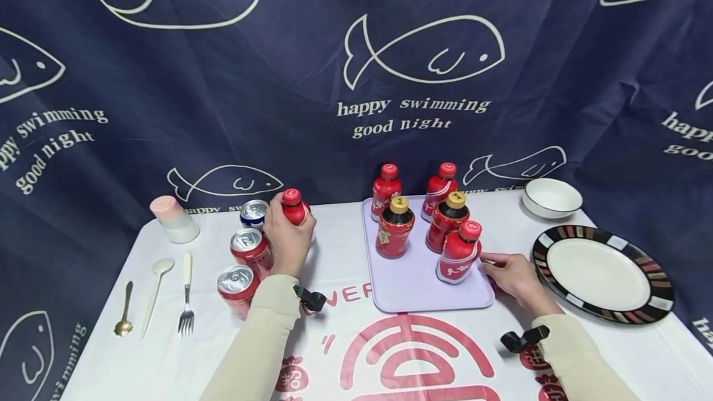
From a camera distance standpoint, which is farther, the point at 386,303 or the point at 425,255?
the point at 425,255

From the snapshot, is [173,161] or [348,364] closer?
[348,364]

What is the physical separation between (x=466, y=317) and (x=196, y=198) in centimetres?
60.4

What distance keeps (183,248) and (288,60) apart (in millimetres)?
469

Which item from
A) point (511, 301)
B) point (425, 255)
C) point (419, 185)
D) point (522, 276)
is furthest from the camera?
point (419, 185)

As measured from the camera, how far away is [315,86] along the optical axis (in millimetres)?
475

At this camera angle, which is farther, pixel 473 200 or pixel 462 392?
pixel 473 200

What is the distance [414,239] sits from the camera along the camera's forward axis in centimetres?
65.3

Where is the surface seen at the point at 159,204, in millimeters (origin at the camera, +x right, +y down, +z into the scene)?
(-375, 8, 578)

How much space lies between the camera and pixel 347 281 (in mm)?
586

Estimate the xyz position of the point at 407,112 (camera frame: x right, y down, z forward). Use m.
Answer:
(0.088, -0.168, 0.547)

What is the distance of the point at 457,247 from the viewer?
1.676ft

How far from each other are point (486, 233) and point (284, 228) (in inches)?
17.56

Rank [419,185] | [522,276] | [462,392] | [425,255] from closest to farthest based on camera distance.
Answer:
[462,392] < [522,276] < [425,255] < [419,185]

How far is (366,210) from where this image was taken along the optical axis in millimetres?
708

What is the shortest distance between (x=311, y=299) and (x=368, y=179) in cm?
30.6

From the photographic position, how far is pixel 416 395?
451 mm

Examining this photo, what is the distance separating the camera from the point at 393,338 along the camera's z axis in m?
0.509

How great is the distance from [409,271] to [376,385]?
0.222 m

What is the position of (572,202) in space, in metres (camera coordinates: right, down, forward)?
(0.450, 0.005, 0.672)

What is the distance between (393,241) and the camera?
573 millimetres

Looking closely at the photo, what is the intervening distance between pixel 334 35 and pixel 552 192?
0.560 m

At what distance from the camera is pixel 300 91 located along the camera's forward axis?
47.6 centimetres
